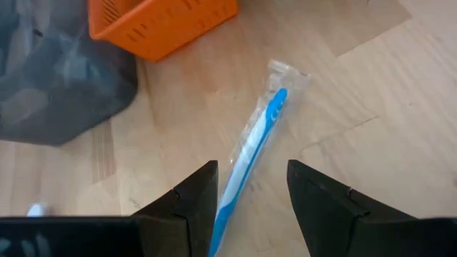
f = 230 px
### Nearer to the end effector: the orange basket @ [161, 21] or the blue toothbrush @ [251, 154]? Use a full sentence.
Of the blue toothbrush @ [251, 154] and the orange basket @ [161, 21], the one closer to the gripper's fingertips is the blue toothbrush.

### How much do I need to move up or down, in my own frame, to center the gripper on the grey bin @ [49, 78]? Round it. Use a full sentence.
Aligning the fingers with the grey bin @ [49, 78], as seen in the wrist camera, takes a vertical move of 3cm up.

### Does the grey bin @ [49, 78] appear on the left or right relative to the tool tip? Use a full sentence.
From the hand's current position, the grey bin @ [49, 78] is to the left.

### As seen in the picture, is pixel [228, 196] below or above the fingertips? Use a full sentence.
Pixel [228, 196] appears below the fingertips in the picture.

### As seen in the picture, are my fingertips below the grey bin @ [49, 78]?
Yes.

